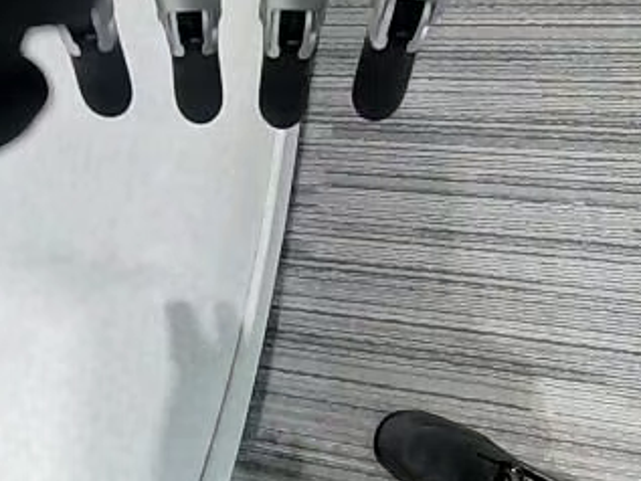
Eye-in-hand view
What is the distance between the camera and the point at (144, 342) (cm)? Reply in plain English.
From the lens, the point at (144, 342) is about 38.9 centimeters away.
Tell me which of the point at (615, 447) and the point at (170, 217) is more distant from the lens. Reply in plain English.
Of the point at (615, 447) and the point at (170, 217), the one sitting further away is the point at (615, 447).
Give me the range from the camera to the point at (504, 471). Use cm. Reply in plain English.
Measured from the camera, the point at (504, 471) is 53.7 centimeters away.
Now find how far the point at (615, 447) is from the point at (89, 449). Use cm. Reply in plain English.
The straight-line distance between the point at (89, 449) and the point at (615, 447) is 41.9 centimeters.
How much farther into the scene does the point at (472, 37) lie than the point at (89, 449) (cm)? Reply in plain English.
Along the optical axis, the point at (472, 37) is offset behind the point at (89, 449) by 27.0 centimeters.
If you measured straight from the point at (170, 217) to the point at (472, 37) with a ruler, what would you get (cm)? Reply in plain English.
Measured in 3D, the distance from the point at (170, 217) to the point at (472, 37) is 38.0 centimeters.
